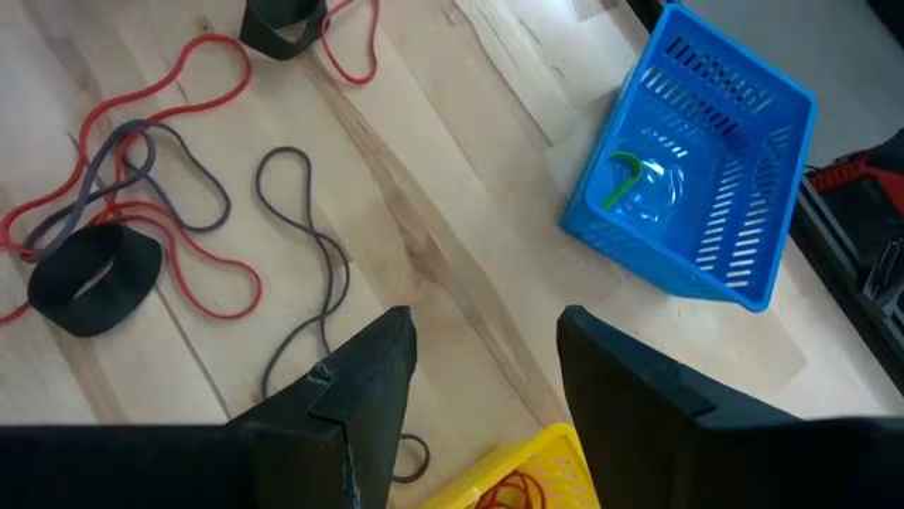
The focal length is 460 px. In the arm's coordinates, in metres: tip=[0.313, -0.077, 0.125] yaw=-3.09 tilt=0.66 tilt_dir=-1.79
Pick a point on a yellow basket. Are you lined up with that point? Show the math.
Yellow basket: pixel (547, 467)
Spot straight below the gripper: (417, 355)
Offset right in the picture ≈ 0.059 m
Offset up in the picture ≈ -0.051 m
Picture right, in the arm's axes = (cos(yaw), sin(yaw)) = (cos(-3.09), sin(-3.09)) = (-0.999, -0.052)
Picture up, in the arm's axes = (-sin(yaw), cos(yaw)) = (0.052, -0.999)
Move = offset right × picture right + offset up × picture up = 0.059 × (-0.999, -0.052) + (-0.051) × (0.052, -0.999) = (-0.062, 0.048) m
Goal = tip + move = (0.313, -0.077) + (-0.062, 0.048) = (0.251, -0.029) m
Distance to move = √((-0.062)² + 0.048²) = 0.078 m
Lined up (within 0.02 m)? 0.078 ≥ 0.02, so no
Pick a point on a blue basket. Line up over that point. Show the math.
Blue basket: pixel (714, 115)
Spot straight below the gripper: (417, 355)
Offset right in the picture ≈ 0.198 m
Offset up in the picture ≈ 0.161 m
Picture right, in the arm's axes = (cos(yaw), sin(yaw)) = (cos(-3.09), sin(-3.09)) = (-0.999, -0.052)
Picture up, in the arm's axes = (-sin(yaw), cos(yaw)) = (0.052, -0.999)
Move = offset right × picture right + offset up × picture up = 0.198 × (-0.999, -0.052) + 0.161 × (0.052, -0.999) = (-0.189, -0.171) m
Goal = tip + move = (0.313, -0.077) + (-0.189, -0.171) = (0.124, -0.248) m
Distance to move = √((-0.189)² + (-0.171)²) = 0.255 m
Lined up to begin with (within 0.02 m)? 0.255 ≥ 0.02, so no
